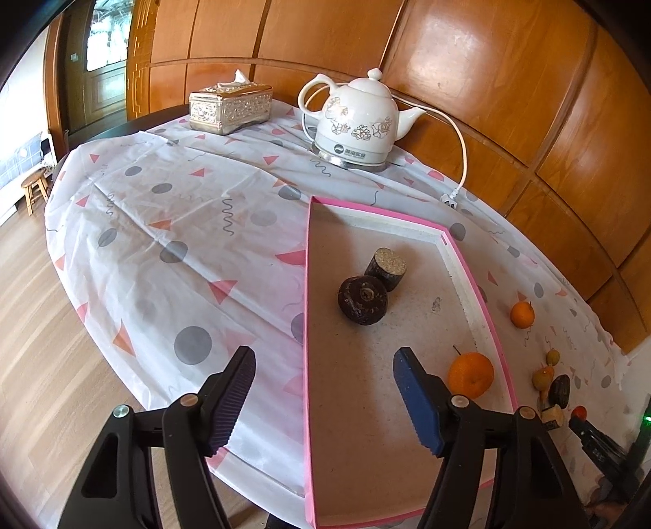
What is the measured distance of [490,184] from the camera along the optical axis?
1.394 feet

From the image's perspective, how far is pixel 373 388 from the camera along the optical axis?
0.575 feet

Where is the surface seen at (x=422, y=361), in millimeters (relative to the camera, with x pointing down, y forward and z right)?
(68, 200, 86)

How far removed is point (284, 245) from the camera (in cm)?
25.4

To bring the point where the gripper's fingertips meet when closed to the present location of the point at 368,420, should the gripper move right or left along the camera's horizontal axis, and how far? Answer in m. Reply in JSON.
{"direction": "right", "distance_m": 0.032}

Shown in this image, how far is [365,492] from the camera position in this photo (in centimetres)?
12.3

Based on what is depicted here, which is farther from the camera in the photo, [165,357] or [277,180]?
[277,180]

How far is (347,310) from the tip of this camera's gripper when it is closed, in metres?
0.072

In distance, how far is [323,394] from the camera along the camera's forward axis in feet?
0.539

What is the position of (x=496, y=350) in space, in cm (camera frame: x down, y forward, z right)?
(6.6, 19.5, 16.8)

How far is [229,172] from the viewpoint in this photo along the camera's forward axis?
12.55 inches

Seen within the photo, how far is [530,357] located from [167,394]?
16.48 inches

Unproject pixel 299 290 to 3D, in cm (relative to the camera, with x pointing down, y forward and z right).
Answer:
(0.7, 21.9, -2.1)

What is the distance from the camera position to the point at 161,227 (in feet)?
0.749

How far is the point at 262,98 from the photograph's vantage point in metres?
0.438

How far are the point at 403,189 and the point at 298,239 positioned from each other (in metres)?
0.213

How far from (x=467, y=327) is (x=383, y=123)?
34.4 cm

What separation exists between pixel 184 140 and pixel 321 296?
0.431 metres

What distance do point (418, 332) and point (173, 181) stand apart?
364 mm

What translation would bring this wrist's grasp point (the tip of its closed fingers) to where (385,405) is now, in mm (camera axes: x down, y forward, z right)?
(57, 37, 46)

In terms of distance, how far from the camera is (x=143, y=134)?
37.7cm

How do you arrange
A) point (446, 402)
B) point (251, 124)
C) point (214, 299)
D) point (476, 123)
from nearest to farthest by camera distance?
point (446, 402), point (214, 299), point (476, 123), point (251, 124)

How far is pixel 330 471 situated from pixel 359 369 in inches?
3.18

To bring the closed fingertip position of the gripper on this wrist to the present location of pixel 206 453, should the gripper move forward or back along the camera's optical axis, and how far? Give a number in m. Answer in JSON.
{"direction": "back", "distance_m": 0.073}

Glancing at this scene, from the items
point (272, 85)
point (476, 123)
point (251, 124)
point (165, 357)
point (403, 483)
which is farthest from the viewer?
point (272, 85)

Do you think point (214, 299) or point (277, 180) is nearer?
point (214, 299)

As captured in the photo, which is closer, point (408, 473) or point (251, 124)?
point (408, 473)
